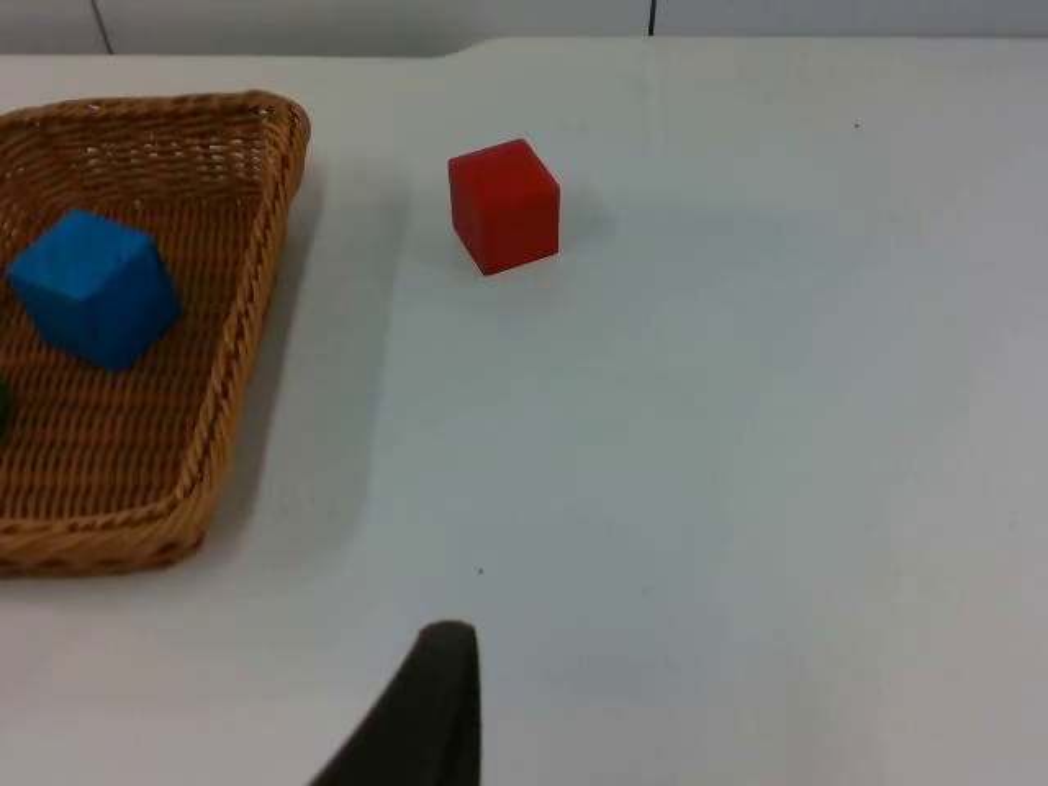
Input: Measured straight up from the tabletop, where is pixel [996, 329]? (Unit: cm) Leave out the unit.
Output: 0.0
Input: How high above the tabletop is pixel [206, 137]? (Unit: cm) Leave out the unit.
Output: 4.8
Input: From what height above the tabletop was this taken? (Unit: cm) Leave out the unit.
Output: 38.5
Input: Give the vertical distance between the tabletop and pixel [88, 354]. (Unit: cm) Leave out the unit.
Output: 2.5
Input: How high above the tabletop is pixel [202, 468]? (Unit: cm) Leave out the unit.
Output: 6.0
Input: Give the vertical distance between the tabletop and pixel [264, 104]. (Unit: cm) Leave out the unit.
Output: 6.7
